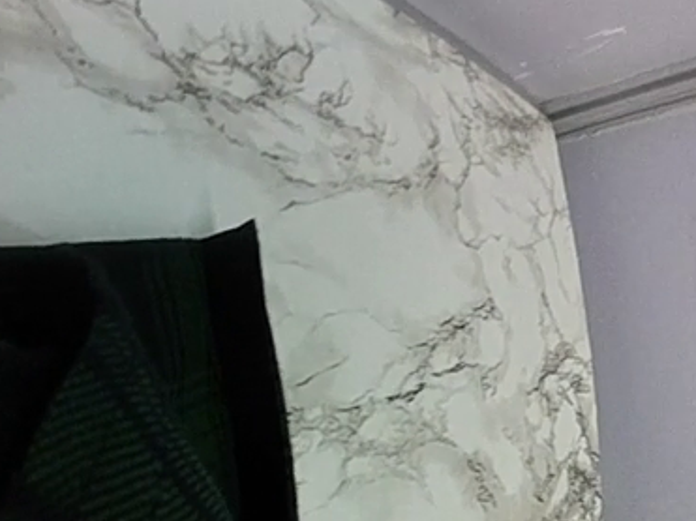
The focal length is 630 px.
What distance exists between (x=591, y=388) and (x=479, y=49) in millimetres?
278

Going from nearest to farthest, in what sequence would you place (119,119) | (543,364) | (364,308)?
1. (119,119)
2. (364,308)
3. (543,364)

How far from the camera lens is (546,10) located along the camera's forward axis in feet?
1.388

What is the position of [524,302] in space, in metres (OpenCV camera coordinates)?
(0.116, 0.026, 0.405)

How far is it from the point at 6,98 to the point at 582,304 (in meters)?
0.452

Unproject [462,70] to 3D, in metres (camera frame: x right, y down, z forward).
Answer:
(0.079, -0.129, 0.413)

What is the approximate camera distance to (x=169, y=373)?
18.2cm

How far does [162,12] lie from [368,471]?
19.9cm

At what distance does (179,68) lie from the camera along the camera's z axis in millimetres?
221

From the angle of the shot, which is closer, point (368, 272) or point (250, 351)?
point (250, 351)

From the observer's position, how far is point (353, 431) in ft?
0.814

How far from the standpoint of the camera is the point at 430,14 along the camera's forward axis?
400mm

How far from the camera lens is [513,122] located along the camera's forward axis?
46.4 cm

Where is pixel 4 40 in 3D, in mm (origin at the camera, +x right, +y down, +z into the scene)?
(-102, -71, 167)

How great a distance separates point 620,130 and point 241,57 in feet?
1.439

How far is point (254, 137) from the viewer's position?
0.242 metres

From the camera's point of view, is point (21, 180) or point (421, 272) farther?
point (421, 272)

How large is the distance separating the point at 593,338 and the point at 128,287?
475mm

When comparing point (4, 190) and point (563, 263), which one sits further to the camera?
point (563, 263)

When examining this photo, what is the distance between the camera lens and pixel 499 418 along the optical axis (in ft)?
1.143

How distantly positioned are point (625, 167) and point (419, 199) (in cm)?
32.6

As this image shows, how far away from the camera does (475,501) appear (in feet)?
1.022

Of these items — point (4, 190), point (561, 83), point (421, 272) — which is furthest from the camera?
point (561, 83)
